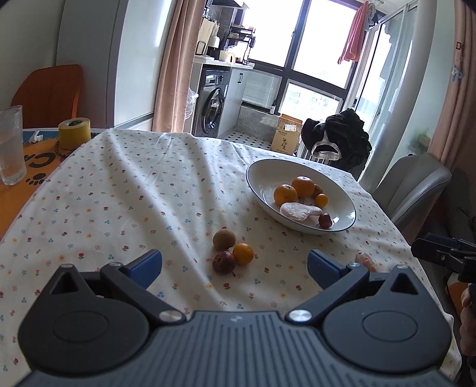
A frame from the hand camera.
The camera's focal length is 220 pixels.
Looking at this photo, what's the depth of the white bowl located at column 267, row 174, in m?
0.417 metres

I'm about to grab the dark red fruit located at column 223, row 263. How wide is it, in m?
0.026 metres

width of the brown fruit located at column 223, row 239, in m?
0.028 metres

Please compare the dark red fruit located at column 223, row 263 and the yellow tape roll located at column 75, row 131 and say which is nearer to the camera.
The dark red fruit

